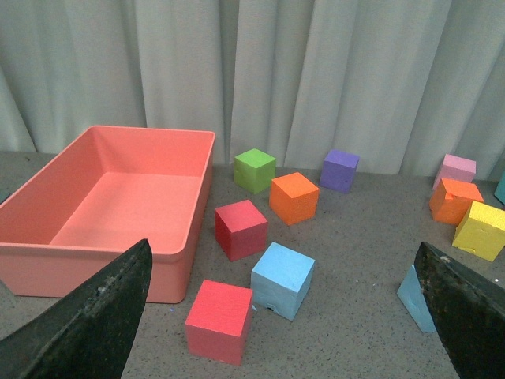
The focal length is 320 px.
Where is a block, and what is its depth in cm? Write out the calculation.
Position in the image: (218, 321)
Endpoints: (209, 358), (227, 284)
Apparent size = √((227 - 209)² + (358 - 284)²) = 76 px
Actual size ≈ 8.1 cm
Distance from the camera = focal length · actual size / apparent size = 320 · 8.1 / 76 = 34.1 cm
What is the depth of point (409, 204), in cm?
62.9
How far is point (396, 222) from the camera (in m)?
0.579
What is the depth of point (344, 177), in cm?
63.3
